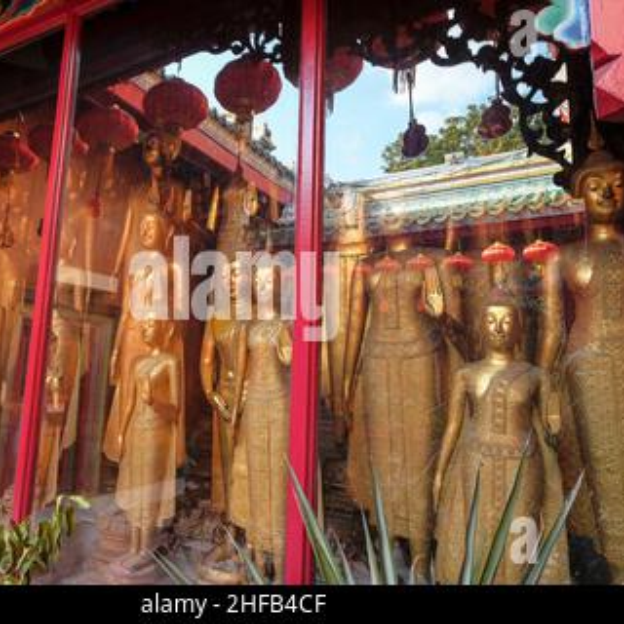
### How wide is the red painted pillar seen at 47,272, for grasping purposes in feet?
about 0.2 feet

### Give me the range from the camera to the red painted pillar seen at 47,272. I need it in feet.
about 10.8 feet

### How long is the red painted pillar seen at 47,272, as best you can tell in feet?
about 7.2 feet

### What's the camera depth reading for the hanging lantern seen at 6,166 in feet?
about 12.7 feet

